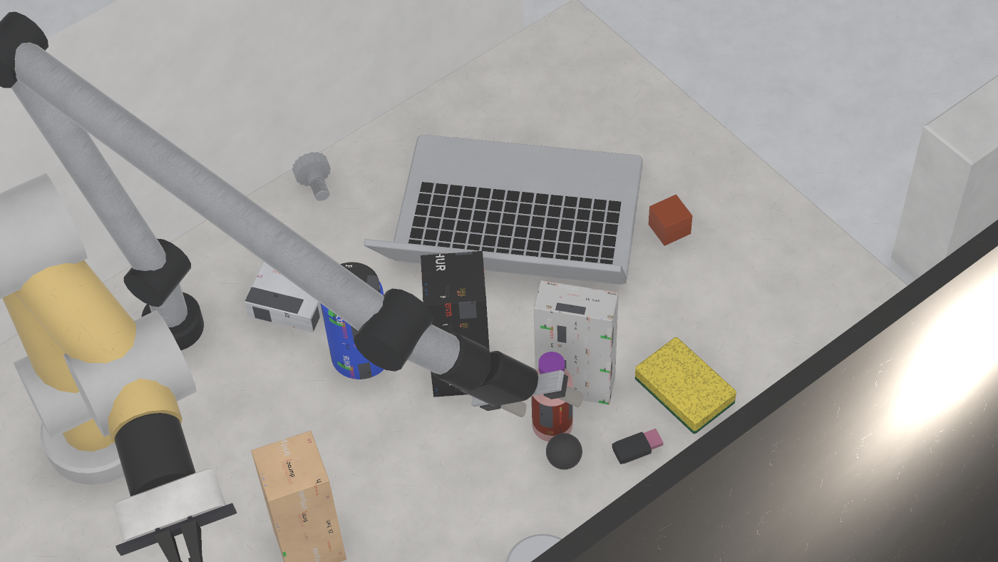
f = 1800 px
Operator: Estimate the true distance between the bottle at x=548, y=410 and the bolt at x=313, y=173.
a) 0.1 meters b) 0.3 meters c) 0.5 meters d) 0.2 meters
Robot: c
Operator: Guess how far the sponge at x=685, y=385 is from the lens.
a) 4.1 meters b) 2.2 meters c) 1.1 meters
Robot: b
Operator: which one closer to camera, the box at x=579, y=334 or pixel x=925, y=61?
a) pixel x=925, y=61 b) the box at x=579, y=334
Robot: b
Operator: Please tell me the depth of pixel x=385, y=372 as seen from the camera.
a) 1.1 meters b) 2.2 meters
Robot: b
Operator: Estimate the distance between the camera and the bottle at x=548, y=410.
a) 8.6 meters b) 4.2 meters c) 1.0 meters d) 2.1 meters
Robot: d
